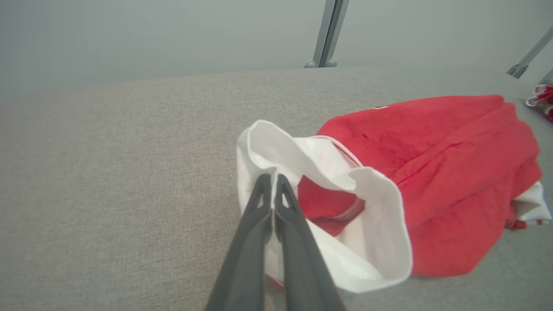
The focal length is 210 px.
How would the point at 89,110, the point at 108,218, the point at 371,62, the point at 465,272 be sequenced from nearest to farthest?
the point at 465,272
the point at 108,218
the point at 89,110
the point at 371,62

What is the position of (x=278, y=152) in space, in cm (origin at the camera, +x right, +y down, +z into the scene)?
(0.1, -0.6, 10.7)

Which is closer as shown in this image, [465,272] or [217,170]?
[465,272]

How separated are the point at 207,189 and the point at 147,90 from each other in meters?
0.20

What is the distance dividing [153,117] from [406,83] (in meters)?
0.39

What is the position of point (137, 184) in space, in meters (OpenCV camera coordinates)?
(-0.125, 0.017, 0.186)

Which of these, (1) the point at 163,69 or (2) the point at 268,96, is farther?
(1) the point at 163,69

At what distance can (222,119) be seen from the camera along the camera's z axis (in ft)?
0.82

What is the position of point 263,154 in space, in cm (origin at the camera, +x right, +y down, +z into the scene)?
(-0.7, -0.5, 10.6)

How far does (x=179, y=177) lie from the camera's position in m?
0.19

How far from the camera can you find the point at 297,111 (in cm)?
27.0

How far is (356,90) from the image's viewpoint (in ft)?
1.05

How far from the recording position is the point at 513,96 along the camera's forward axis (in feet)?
1.22

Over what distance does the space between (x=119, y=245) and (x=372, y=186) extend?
180 millimetres

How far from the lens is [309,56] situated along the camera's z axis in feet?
2.11

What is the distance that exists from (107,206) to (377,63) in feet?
2.77

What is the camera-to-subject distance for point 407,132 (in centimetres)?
18.2

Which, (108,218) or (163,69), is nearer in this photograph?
(108,218)

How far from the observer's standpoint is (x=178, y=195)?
0.18m

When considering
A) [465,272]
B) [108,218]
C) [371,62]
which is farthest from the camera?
[371,62]

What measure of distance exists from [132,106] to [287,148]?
0.827ft

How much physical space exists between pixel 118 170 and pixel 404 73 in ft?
1.53

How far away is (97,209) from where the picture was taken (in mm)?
169
